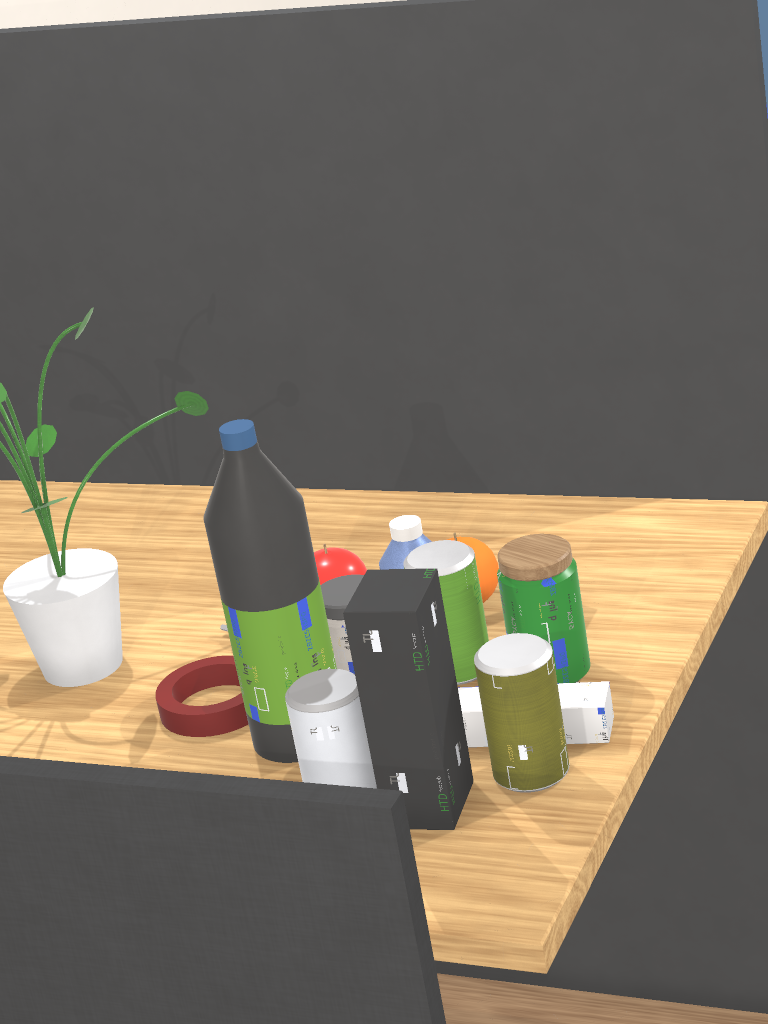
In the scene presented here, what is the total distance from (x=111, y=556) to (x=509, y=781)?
1.709ft

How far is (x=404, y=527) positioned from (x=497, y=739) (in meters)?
0.287

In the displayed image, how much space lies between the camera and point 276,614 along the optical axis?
1.904 meters

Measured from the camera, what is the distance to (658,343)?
7.640 feet

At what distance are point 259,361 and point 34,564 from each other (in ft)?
1.505

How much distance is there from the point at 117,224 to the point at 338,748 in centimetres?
90.9

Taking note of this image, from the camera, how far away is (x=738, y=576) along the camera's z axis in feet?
7.147

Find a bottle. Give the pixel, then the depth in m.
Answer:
[265,585], 1.891 m

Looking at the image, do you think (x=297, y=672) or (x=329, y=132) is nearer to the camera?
(x=297, y=672)

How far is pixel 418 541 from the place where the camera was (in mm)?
2069

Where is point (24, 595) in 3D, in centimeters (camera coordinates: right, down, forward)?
(-34.7, 8.1, 212.7)

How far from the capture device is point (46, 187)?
2530mm

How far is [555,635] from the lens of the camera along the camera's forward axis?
197.7 centimetres

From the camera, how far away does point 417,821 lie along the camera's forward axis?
1.837 meters

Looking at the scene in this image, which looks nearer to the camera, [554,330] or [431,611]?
[431,611]

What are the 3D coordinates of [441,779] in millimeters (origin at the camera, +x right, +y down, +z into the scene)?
(47, 220, 1811)

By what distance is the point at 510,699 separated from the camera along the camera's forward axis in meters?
1.821

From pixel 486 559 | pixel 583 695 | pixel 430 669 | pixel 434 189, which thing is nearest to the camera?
pixel 430 669
